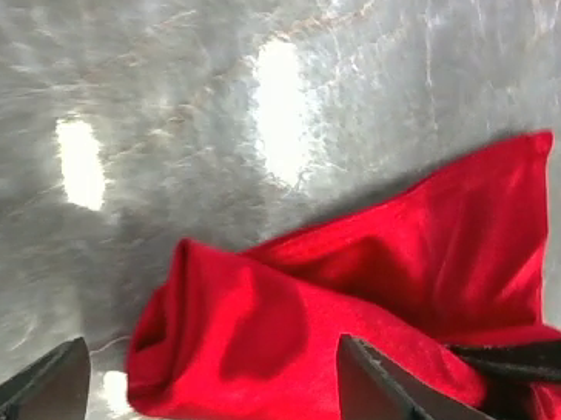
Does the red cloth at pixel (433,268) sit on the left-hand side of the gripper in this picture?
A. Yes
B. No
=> B
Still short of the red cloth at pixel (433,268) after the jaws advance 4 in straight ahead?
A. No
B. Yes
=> A
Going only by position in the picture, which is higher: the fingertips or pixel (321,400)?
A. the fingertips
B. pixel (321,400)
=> A
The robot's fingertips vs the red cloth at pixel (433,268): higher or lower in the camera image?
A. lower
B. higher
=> A
